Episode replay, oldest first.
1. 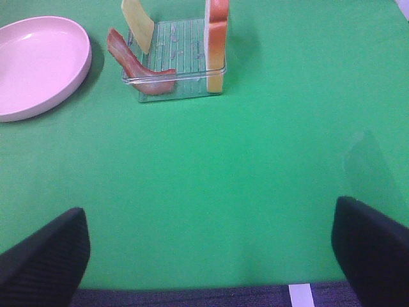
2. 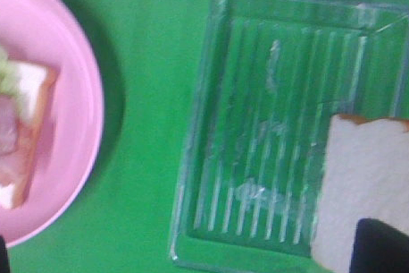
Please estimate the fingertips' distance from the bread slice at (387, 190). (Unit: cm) 17.5
